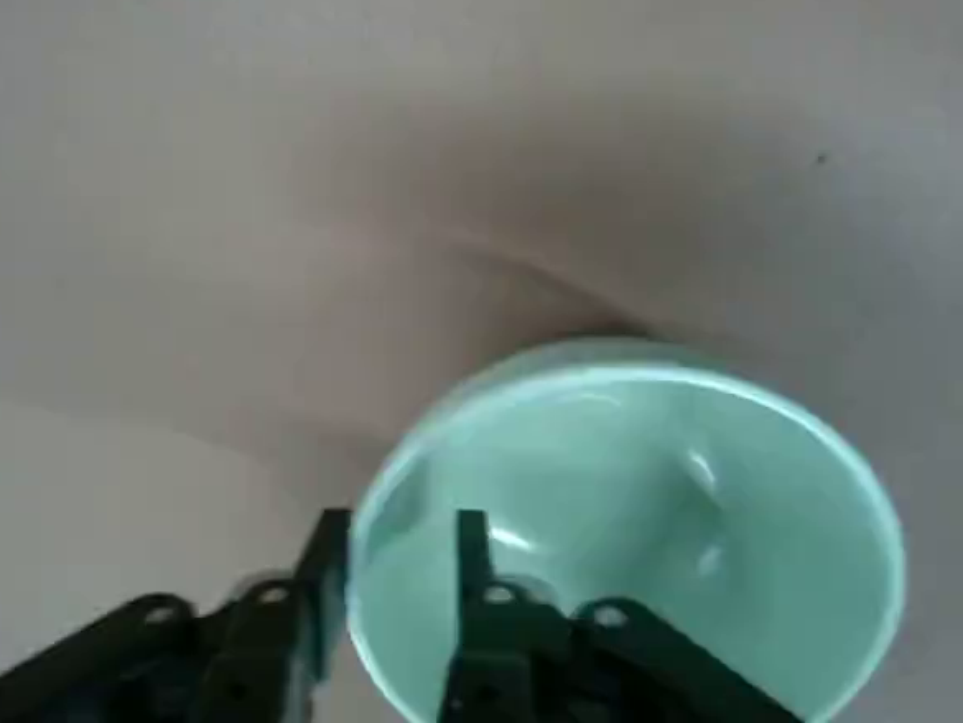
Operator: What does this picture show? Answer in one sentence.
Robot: A black robotic gripper has its fingers at the rim of a pale green bowl on a plain, light greyish surface.
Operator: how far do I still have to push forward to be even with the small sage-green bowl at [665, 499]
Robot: Approx. 2.5 cm
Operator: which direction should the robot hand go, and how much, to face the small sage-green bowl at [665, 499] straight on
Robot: Right by 7.2 cm; up by 0.2 cm
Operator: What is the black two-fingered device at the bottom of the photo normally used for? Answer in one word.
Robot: Grasping
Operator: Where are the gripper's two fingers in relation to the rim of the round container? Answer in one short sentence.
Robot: One finger is outside the rim and the other is over the inside.
